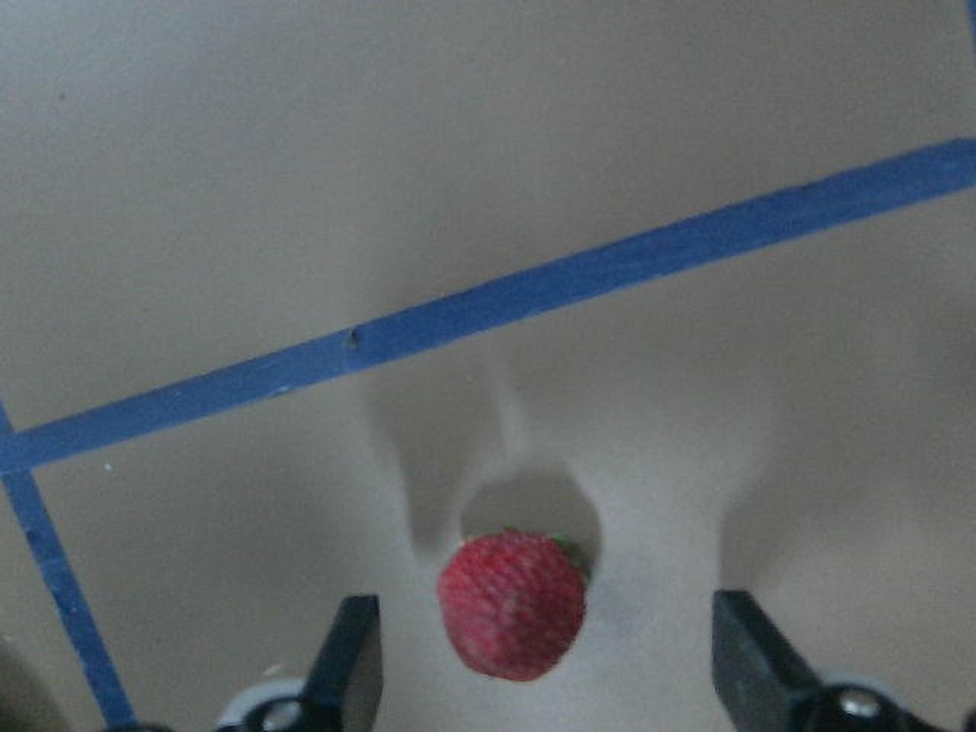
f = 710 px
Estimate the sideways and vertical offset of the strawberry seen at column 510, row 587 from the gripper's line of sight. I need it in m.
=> left by 0.008 m, then up by 0.013 m
